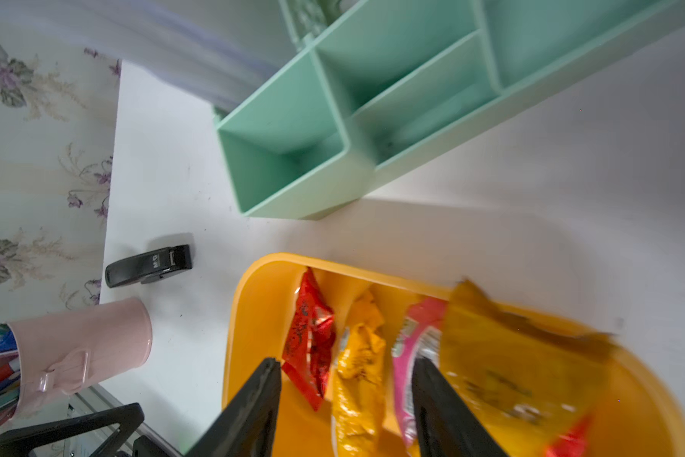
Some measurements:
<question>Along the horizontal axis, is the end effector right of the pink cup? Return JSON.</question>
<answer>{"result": true}</answer>
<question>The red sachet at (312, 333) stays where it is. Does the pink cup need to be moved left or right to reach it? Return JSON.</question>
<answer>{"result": "right"}</answer>
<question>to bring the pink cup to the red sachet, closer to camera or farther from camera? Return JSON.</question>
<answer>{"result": "closer"}</answer>
